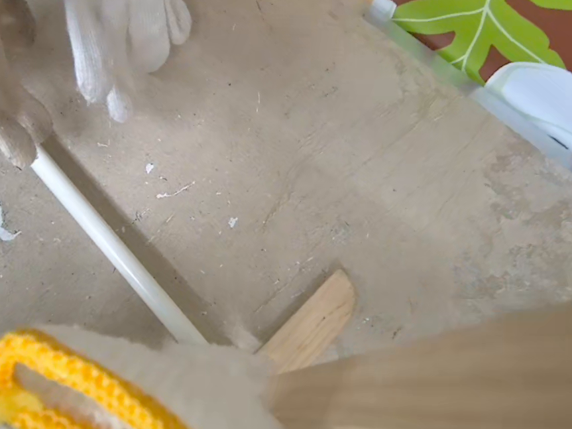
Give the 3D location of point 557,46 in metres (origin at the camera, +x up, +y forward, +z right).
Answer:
(0.129, 0.418, 0.223)

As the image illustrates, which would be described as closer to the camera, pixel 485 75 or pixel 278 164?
pixel 278 164

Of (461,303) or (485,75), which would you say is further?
(485,75)

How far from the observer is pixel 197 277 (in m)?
0.305

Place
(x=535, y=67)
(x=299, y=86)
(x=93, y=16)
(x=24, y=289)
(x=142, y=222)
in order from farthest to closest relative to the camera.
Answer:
(x=535, y=67) > (x=299, y=86) > (x=142, y=222) > (x=24, y=289) > (x=93, y=16)

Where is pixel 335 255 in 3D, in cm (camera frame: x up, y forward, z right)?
(-3.0, 34.5, 3.5)

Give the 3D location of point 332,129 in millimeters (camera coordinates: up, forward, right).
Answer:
(64, 381, 35)

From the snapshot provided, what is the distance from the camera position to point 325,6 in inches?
16.49

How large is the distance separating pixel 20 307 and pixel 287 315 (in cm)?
18.0

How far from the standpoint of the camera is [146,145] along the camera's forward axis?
323mm

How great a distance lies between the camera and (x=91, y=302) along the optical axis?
0.277m

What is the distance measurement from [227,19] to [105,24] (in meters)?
0.176

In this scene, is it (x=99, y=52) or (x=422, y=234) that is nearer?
(x=99, y=52)

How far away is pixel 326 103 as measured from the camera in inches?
15.25

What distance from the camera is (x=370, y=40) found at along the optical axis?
42.4 cm

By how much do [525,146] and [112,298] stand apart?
380 mm

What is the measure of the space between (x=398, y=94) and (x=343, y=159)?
0.085 metres

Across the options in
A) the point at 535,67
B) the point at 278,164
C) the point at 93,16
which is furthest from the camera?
the point at 535,67

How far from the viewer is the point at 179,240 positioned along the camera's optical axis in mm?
310

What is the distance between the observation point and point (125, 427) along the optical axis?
0.077 m

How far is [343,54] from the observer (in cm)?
40.9

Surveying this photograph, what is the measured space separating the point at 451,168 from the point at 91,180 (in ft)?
0.972
